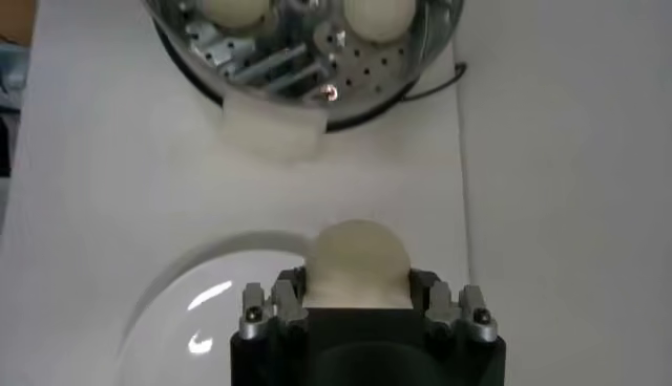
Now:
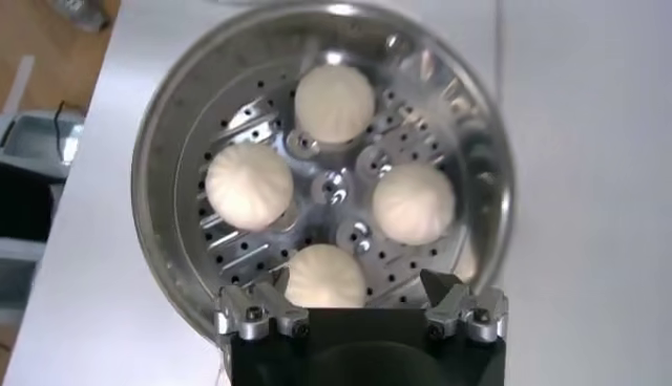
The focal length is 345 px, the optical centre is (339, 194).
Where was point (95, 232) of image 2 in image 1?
[72, 93]
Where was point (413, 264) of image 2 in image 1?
[384, 61]
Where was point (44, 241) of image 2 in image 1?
[5, 180]
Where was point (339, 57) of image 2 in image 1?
out of view
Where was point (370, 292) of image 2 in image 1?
[349, 83]
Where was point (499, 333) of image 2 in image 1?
on the gripper
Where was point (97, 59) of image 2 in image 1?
out of view
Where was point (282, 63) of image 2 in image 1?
out of view
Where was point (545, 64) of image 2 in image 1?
out of view
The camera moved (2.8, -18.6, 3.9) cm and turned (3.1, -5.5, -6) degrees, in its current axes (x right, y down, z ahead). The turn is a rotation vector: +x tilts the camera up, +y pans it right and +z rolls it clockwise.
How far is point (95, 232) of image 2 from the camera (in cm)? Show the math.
In image 1: (72, 93)
Lens distortion: small
Corrected for the turn = (72, 93) rotated by (-3.1, 5.5, 6) degrees = (135, 95)
Parallax in y = 95 - 232 = -137 px
Pixels from centre = 95 - 194 = -99 px
Depth = (focal length * move down - pixels from centre * move ahead) / parallax = (345 * (-18.6) - (-99) * 3.9) / (-137) = (-6417 - (-386.1)) / (-137) = -6030.9 / (-137) = 44.0 cm
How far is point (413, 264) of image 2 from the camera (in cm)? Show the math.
In image 1: (384, 61)
Lens distortion: small
Corrected for the turn = (384, 61) rotated by (-3.1, 5.5, 6) degrees = (430, 87)
Parallax in y = 87 - 264 = -177 px
Pixels from centre = 87 - 194 = -107 px
Depth = (focal length * move down - pixels from centre * move ahead) / parallax = (345 * (-18.6) - (-107) * 3.9) / (-177) = (-6417 - (-417.3)) / (-177) = -5999.7 / (-177) = 33.9 cm
